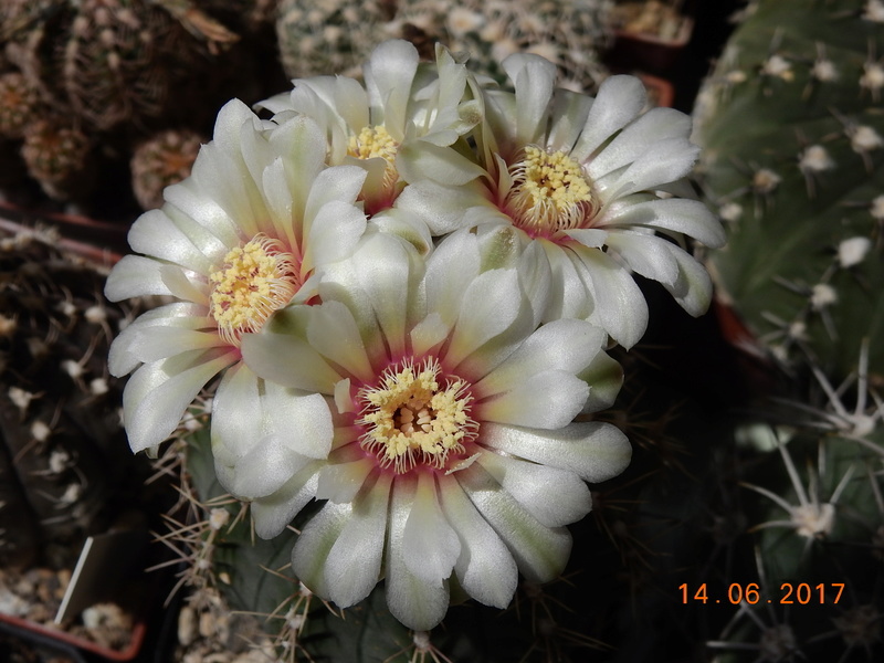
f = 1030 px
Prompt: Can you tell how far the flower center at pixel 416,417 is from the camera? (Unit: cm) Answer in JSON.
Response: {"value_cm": 13.9}

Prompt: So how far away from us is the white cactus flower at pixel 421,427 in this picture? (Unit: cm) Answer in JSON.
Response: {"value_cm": 13.8}

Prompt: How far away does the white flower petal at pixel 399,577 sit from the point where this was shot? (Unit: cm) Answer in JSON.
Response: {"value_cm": 12.9}

